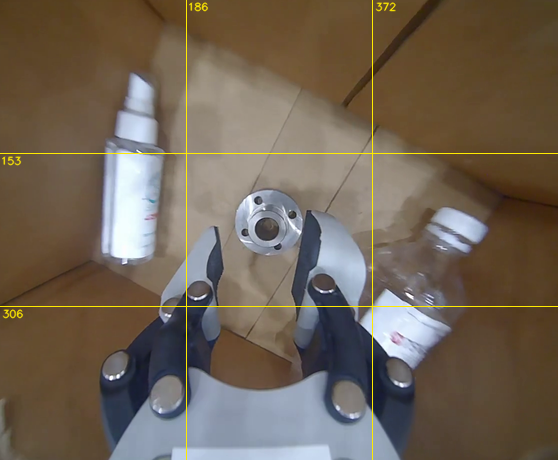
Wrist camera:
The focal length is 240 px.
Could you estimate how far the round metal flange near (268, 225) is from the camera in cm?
Looks like 19.5cm.
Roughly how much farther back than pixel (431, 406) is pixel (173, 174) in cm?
Looks like 4.1cm.
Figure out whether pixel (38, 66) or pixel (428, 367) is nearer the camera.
Going with pixel (38, 66).
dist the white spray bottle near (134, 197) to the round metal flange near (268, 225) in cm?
Estimated: 10.1cm.
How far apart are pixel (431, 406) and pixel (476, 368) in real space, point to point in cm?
~3.9cm
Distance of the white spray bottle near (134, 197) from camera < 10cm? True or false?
false
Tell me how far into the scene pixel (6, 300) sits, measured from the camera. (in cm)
That's 13.9cm.
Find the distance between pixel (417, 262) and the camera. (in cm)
Close to 16.0cm.
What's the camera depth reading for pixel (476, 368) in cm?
14.1cm from the camera.
